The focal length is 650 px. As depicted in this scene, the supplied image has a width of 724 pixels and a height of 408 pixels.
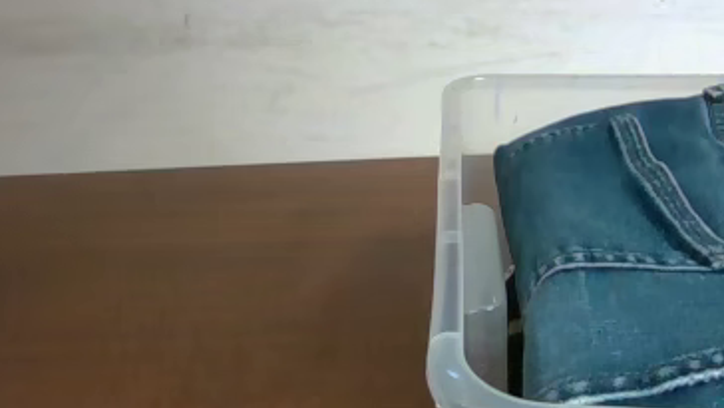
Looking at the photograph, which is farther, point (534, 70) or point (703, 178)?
point (534, 70)

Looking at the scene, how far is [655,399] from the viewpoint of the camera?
192 mm

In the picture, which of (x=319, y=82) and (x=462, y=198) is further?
(x=319, y=82)

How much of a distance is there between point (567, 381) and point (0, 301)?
397 millimetres

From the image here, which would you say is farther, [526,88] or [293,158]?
[293,158]

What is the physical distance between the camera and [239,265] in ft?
1.53

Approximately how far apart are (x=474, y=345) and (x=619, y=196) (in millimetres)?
133

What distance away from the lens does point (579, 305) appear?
0.23m

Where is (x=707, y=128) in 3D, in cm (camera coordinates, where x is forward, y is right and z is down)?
(32.9, 17.4, -3.8)

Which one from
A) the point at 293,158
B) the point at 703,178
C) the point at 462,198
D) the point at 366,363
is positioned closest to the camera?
the point at 462,198

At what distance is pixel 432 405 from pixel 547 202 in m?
0.12

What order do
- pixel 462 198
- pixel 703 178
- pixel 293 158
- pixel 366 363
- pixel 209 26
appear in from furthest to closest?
pixel 293 158 → pixel 209 26 → pixel 366 363 → pixel 703 178 → pixel 462 198

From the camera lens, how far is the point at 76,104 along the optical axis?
61.9 centimetres

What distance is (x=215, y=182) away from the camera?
0.60m

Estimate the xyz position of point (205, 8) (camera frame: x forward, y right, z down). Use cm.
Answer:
(58.1, -13.9, -17.2)

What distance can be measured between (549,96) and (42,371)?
13.30 inches

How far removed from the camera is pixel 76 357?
1.253ft

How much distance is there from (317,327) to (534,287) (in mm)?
184

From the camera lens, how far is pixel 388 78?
606mm

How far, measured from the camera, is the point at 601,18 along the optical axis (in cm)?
58.2

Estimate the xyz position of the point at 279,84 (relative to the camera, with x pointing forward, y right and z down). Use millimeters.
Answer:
(609, -77, -110)

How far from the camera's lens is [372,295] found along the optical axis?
0.42m

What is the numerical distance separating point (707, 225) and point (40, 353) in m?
0.37
